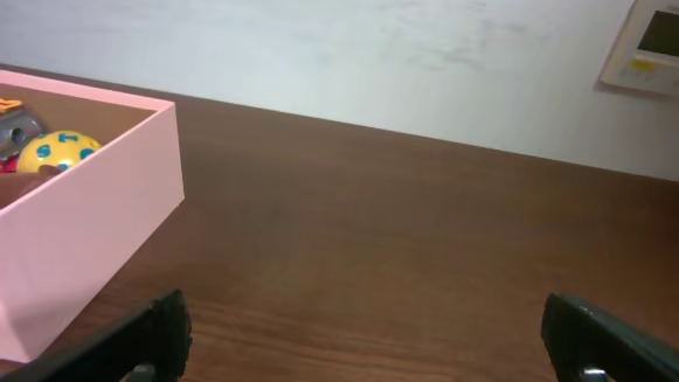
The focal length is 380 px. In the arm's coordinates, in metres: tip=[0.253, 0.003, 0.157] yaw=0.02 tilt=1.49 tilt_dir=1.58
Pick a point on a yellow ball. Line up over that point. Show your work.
Yellow ball: at (59, 148)
Where the gripper would land: below the picture
Gap right in the picture ≈ -0.245 m
Gap up in the picture ≈ 0.209 m
Picture right, in the arm's axes = (cos(yaw), sin(yaw)) = (cos(0.02), sin(0.02)) = (1.000, 0.020)
Picture up, in the arm's axes = (-sin(yaw), cos(yaw)) = (-0.020, 1.000)
Move = gap right × picture right + gap up × picture up = -0.245 × (1.000, 0.020) + 0.209 × (-0.020, 1.000) = (-0.249, 0.204) m
Goal = tip + move = (0.253, 0.003) + (-0.249, 0.204) = (0.004, 0.207) m
Length of the move = √((-0.249)² + 0.204²) = 0.322 m
Already lined up (within 0.02 m)? 0.322 ≥ 0.02, so no
